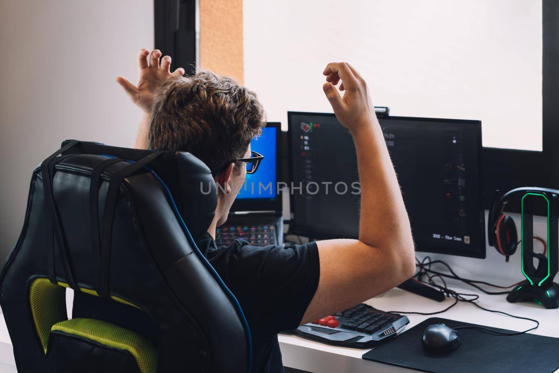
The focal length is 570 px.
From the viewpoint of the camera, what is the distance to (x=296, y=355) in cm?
124

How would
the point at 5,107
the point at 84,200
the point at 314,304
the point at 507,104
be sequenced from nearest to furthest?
the point at 84,200 → the point at 314,304 → the point at 507,104 → the point at 5,107

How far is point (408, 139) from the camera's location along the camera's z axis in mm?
1591

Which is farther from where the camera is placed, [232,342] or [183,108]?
[183,108]

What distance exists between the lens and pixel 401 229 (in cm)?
91

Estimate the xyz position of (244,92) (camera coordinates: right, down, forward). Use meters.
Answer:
(-0.06, -0.16, 0.96)

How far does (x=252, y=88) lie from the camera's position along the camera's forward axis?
7.55ft

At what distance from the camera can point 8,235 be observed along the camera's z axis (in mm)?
2574

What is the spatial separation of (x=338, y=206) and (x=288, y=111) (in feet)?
1.11

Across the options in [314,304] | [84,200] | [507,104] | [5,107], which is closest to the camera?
[84,200]

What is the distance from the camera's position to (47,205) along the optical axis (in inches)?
28.7

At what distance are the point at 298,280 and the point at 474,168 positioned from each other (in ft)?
2.65

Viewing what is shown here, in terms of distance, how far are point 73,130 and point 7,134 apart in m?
0.35

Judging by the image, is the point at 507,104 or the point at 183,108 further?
the point at 507,104

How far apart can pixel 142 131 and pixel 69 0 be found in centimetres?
128

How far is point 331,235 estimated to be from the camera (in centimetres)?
177

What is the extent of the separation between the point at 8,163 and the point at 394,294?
1.87 m

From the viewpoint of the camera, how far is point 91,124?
2.42 metres

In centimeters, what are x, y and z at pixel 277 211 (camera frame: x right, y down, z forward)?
(-1, 8, 191)

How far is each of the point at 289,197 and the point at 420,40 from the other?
695 mm

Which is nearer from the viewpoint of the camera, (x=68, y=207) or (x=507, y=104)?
(x=68, y=207)

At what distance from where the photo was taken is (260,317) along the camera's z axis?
878 millimetres

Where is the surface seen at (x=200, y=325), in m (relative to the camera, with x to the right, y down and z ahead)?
(-0.09, 0.17, 0.68)
